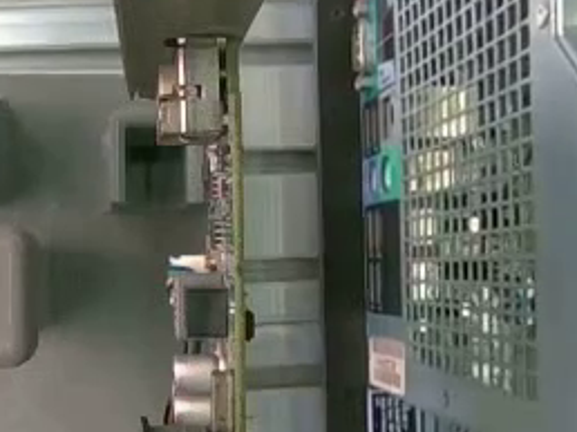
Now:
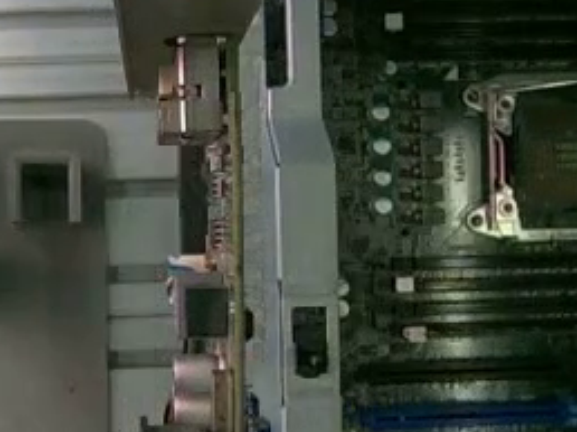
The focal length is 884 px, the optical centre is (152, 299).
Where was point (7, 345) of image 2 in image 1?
[95, 362]
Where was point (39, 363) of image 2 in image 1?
[135, 385]
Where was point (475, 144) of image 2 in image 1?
out of view
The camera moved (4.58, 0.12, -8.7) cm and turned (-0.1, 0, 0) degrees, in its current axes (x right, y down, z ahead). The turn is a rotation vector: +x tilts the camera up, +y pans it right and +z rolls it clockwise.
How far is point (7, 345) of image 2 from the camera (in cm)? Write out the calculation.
Match in image 1: (95, 362)
Lens distortion: small
Corrected for the turn = (95, 362) rotated by (0.1, 0, 0) degrees = (95, 360)
Shift in x = 95 − 7 = 88 px
Pixels from centre = 95 − 152 = -57 px
Depth = (focal length × move right − pixels from centre × move ahead) ÷ shift = (884 × 4.58 − (-57) × (-8.7)) ÷ 88 = (4048.72 − 495.9) ÷ 88 = 3552.82 ÷ 88 = 40.4 cm
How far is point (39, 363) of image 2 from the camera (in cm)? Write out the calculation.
Match in image 1: (135, 385)
Lens distortion: small
Corrected for the turn = (135, 385) rotated by (0.1, 0, 0) degrees = (135, 383)
Shift in x = 135 − 39 = 96 px
Pixels from centre = 135 − 152 = -17 px
Depth = (focal length × move right − pixels from centre × move ahead) ÷ shift = (884 × 4.58 − (-17) × (-8.7)) ÷ 96 = (4048.72 − 147.9) ÷ 96 = 3900.82 ÷ 96 = 40.6 cm
